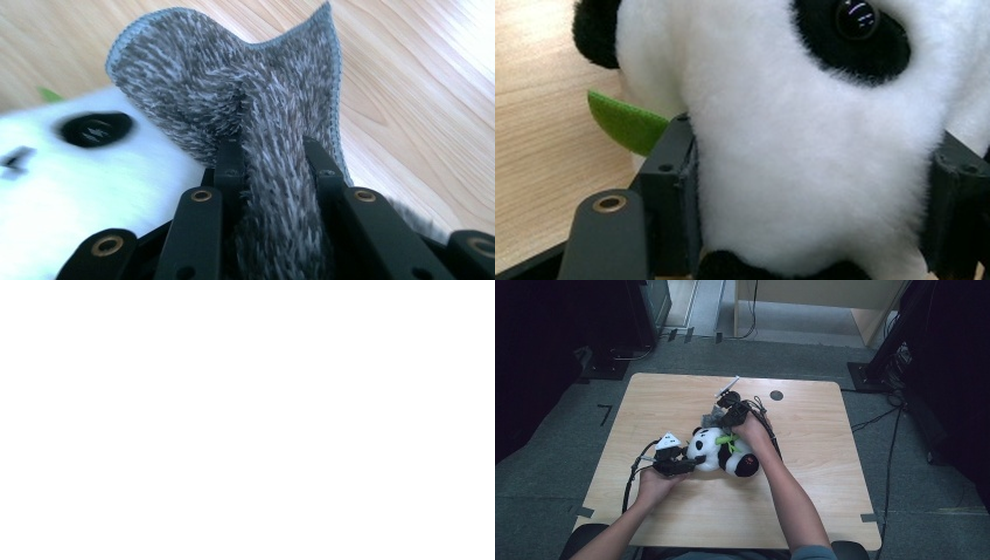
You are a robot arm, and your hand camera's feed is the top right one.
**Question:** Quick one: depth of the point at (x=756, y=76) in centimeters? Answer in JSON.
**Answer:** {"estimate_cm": 8.4}

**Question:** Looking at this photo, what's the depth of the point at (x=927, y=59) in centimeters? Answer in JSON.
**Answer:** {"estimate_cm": 8.2}

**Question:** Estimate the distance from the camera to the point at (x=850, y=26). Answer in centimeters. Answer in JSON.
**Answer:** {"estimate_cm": 8.3}

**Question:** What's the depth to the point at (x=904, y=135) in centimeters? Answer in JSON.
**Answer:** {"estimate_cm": 7.2}

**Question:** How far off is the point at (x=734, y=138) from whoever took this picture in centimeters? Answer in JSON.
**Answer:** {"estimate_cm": 7.7}

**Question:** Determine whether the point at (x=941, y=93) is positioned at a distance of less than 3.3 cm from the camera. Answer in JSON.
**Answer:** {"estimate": false}

